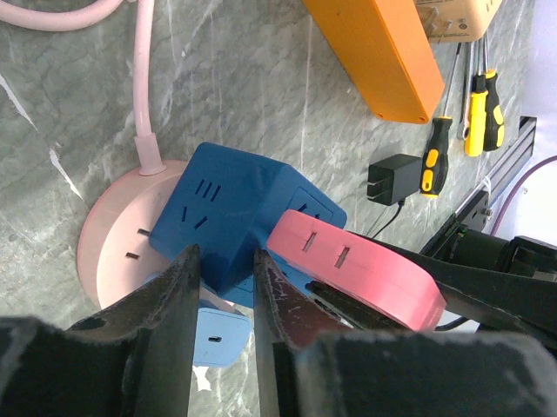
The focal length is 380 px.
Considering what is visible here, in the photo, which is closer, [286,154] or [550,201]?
[286,154]

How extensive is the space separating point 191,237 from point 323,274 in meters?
0.066

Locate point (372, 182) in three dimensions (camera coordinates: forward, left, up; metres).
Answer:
(0.355, -0.085, 0.024)

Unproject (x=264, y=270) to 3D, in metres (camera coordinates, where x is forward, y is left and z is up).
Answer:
(0.115, 0.005, -0.019)

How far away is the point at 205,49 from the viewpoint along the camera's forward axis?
0.671 ft

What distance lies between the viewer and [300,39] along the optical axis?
0.251 m

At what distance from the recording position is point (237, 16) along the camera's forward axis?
21.2 cm

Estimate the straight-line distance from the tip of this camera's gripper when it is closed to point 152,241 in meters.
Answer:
0.046

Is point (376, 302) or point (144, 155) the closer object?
point (376, 302)

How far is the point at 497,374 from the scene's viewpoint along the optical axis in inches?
1.32

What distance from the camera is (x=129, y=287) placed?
18.3 cm

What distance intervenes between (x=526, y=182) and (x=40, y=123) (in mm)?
802

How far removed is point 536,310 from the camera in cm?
11.8

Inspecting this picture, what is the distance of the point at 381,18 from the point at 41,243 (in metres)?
0.232

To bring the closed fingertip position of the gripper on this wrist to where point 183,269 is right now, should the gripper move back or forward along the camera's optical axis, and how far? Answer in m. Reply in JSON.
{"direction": "back", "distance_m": 0.037}

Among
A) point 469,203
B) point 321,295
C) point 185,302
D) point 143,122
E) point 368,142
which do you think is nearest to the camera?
point 185,302

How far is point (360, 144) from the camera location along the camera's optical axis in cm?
33.2

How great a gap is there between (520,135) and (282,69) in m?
0.545

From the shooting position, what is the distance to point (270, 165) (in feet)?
0.495

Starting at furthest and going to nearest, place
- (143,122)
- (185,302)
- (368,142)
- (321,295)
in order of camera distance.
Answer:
(368,142) → (143,122) → (321,295) → (185,302)

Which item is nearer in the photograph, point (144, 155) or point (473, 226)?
point (144, 155)

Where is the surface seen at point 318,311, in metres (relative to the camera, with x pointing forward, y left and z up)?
(0.087, -0.009, -0.024)

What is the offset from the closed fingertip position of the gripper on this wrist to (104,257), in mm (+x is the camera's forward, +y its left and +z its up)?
(22, 62, -5)

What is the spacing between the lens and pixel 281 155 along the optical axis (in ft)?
0.882

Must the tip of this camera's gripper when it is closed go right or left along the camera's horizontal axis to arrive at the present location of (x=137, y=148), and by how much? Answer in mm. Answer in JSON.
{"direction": "left", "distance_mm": 54}

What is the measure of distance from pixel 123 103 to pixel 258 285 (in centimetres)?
12.4

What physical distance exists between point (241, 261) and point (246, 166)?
0.040 meters
